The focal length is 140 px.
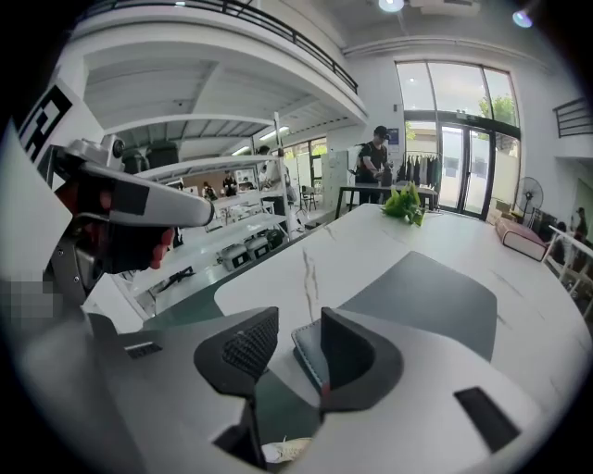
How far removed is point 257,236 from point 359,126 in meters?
4.158

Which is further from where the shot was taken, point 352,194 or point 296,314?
point 352,194

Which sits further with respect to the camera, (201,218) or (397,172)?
(397,172)

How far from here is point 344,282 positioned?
0.197m

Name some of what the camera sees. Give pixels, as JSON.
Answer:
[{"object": "notebook", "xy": [309, 349]}]

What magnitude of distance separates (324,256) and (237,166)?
193.3 centimetres

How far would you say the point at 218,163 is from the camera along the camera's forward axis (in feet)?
3.659

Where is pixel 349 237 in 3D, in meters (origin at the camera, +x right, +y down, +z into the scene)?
(0.117, -0.002, 0.326)

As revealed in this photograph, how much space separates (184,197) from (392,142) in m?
4.558

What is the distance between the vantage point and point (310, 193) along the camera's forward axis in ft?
16.066

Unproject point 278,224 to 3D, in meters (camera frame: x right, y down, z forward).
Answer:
(-0.341, -0.207, 2.087)

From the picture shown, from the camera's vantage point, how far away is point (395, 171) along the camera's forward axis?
318.0 centimetres

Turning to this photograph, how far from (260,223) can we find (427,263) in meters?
1.819

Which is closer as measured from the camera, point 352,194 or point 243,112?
point 352,194

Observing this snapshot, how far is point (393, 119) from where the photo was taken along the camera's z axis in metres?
2.632

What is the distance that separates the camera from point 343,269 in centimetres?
22.3

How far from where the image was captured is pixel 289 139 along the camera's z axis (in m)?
4.739

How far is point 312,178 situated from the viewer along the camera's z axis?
5.110 metres
